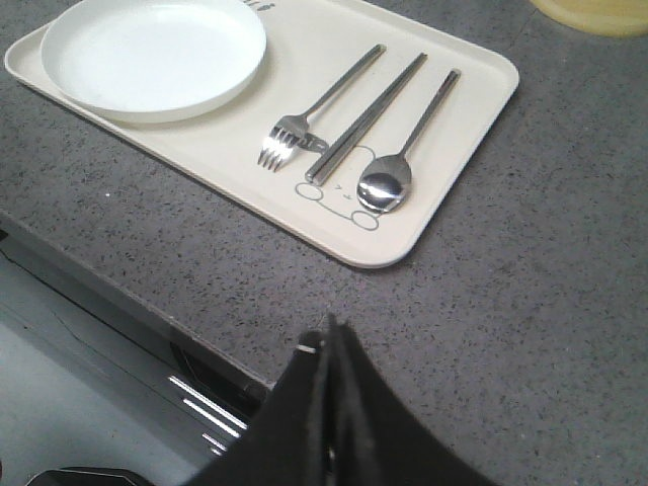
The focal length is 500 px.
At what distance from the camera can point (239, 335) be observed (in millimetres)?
294

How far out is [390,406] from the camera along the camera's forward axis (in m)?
0.08

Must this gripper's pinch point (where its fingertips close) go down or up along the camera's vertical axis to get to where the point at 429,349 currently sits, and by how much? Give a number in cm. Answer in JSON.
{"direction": "down", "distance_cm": 3.8}

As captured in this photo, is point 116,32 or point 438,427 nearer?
point 438,427

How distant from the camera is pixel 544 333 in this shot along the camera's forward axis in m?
0.31

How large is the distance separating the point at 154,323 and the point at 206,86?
0.20 m

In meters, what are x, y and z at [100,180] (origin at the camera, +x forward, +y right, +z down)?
(0.357, -0.157, -0.036)

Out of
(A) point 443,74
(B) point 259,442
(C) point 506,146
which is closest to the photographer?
(B) point 259,442

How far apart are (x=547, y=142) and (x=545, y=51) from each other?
0.424 feet

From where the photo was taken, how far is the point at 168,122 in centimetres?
38.1

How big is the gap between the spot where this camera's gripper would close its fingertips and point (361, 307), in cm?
19.6

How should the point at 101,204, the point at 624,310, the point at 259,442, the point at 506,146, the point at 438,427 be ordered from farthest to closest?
the point at 506,146
the point at 101,204
the point at 624,310
the point at 438,427
the point at 259,442

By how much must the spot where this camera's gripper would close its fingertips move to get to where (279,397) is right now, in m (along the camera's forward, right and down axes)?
(-0.033, -0.010, -0.004)

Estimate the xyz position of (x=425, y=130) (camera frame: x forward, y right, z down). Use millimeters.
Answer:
(405, 85, -82)

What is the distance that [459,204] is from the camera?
1.192 ft

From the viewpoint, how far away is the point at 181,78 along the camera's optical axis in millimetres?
419

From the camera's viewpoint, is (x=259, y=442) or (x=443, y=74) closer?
(x=259, y=442)

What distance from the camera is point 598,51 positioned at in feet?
1.59

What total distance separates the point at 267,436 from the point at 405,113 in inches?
14.71

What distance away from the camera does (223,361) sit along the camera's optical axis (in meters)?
0.29

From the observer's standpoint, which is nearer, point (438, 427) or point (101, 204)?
point (438, 427)

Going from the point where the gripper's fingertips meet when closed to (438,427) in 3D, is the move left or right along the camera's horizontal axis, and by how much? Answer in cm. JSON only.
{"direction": "right", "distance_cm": 6.1}

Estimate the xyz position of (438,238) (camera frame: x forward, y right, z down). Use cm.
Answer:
(34.4, 8.1, 0.5)

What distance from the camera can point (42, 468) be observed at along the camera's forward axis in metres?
0.91

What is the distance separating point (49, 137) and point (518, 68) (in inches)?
15.89

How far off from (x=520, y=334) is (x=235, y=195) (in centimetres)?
20.4

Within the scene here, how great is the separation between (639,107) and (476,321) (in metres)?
0.28
